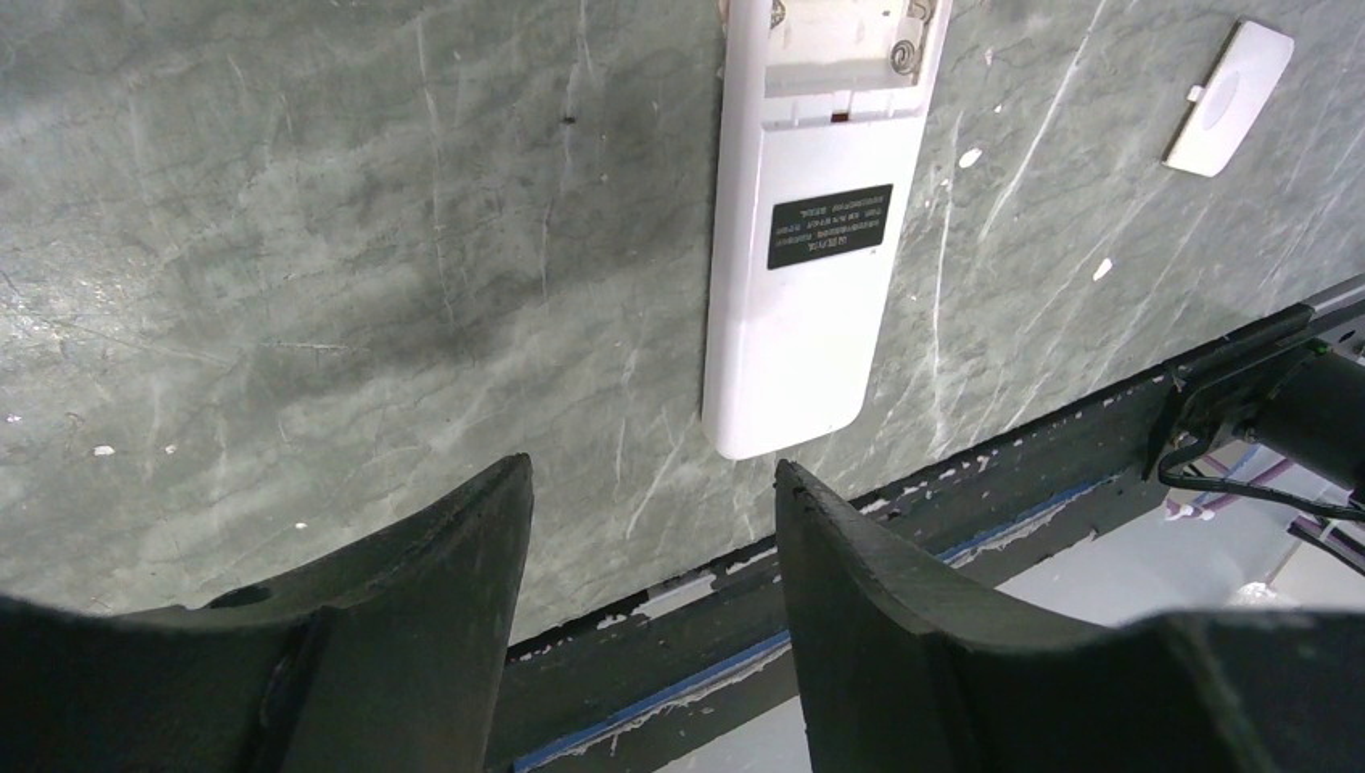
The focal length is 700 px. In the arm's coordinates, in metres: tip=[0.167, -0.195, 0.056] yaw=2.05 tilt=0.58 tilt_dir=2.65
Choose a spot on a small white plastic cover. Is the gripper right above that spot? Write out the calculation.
Small white plastic cover: pixel (1253, 63)
Going straight down, the gripper lands at: (571, 368)
Gap right in the image ~ 0.252 m
Gap up in the image ~ 0.063 m
Image right, in the arm's axes = (cos(yaw), sin(yaw)) = (cos(2.05), sin(2.05)) = (-0.461, 0.887)
Image up, in the arm's axes = (-sin(yaw), cos(yaw)) = (-0.887, -0.461)
Move = gap right * image right + gap up * image up = 0.252 * (-0.461, 0.887) + 0.063 * (-0.887, -0.461) = (-0.172, 0.194) m
New position = tip + move = (0.167, -0.195) + (-0.172, 0.194) = (-0.005, -0.001) m
Distance to move = sqrt((-0.172)**2 + 0.194**2) = 0.259 m
Lined up (within 0.02 m)? 0.259 >= 0.02, so no
